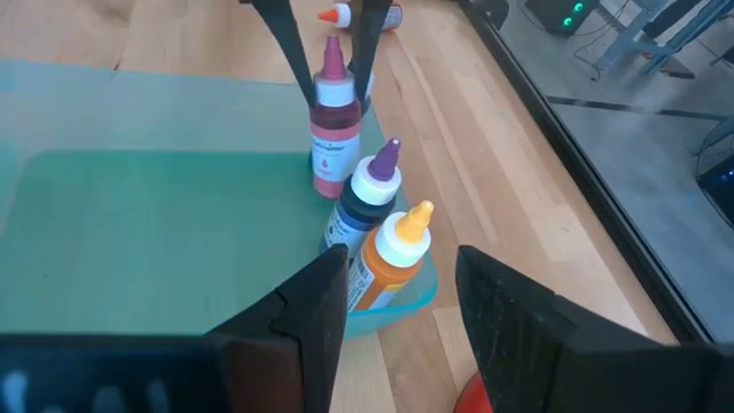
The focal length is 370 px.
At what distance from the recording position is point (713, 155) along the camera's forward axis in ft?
7.28

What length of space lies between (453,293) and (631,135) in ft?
8.18

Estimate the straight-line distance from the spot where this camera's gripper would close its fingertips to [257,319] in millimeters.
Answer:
55

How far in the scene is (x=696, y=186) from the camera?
2089 mm

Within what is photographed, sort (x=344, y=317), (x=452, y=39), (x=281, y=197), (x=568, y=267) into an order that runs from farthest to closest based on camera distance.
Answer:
1. (x=452, y=39)
2. (x=568, y=267)
3. (x=281, y=197)
4. (x=344, y=317)

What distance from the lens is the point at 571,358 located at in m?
0.06

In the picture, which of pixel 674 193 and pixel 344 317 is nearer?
pixel 344 317

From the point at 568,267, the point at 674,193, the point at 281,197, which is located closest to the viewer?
the point at 281,197

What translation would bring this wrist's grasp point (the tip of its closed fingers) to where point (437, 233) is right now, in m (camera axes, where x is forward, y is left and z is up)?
(0.224, -0.053, -0.006)

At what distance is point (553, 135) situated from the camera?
472 mm

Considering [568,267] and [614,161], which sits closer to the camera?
[568,267]

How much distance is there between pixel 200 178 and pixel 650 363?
30.0 centimetres

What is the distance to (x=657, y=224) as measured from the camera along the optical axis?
177.2cm

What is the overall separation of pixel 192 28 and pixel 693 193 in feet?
8.47

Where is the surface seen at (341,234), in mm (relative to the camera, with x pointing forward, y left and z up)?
(248, 16, -19)

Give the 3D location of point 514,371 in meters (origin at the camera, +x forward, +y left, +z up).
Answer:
(0.073, -0.029, -0.033)

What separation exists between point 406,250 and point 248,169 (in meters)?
0.17

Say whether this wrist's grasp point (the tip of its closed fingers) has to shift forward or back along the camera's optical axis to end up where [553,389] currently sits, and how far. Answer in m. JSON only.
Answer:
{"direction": "back", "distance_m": 0.048}

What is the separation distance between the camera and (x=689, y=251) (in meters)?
1.72

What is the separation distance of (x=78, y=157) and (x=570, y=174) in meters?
0.49

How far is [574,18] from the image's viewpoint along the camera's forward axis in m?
2.80

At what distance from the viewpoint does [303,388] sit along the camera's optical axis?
0.198ft

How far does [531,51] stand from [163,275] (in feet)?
9.42

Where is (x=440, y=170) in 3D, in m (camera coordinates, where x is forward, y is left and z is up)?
(0.383, -0.077, 0.036)

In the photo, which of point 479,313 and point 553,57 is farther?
point 553,57

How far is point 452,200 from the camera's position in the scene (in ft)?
1.19

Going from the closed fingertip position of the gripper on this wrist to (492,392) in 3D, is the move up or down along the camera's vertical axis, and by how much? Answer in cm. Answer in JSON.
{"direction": "down", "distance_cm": 2.4}
